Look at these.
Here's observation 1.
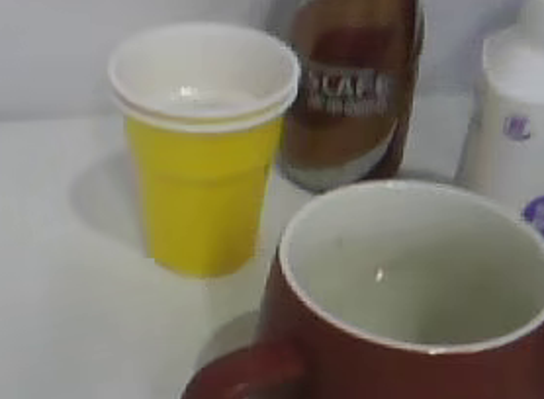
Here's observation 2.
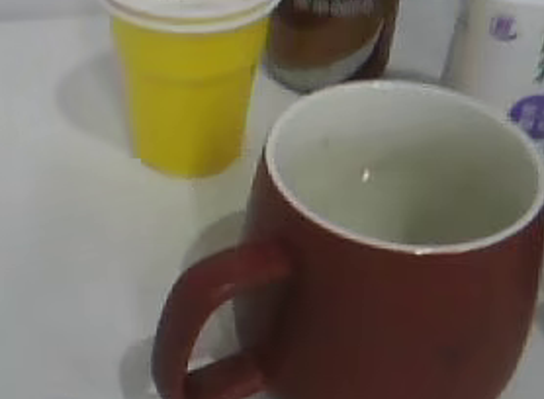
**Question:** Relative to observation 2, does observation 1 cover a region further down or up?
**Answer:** up

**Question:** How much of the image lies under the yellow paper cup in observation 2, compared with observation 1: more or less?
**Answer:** more

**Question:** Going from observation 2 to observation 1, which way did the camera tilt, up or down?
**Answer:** up

